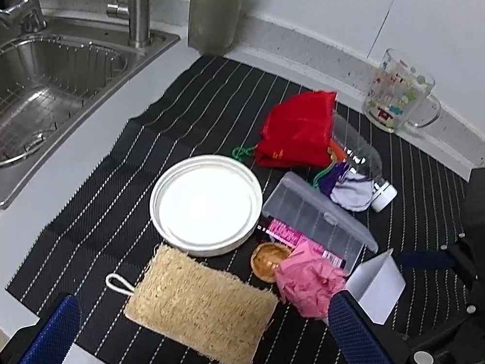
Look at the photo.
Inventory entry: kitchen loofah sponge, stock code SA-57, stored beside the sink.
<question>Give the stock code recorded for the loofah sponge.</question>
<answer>The stock code recorded for the loofah sponge is SA-57.</answer>
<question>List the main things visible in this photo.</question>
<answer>There is a metal sink, a striped mat, a round white lid, a loofah sponge, a red pouch, a clear plastic box, a clear bottle, crumpled pink paper and a glass mug.</answer>
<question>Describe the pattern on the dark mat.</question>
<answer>The dark mat has thin, light-coloured stripes running across it.</answer>
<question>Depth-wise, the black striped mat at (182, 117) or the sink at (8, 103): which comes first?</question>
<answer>black striped mat</answer>
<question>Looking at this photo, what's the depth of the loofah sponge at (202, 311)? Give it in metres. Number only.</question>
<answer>0.204</answer>
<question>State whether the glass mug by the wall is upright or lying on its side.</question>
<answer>Upright</answer>
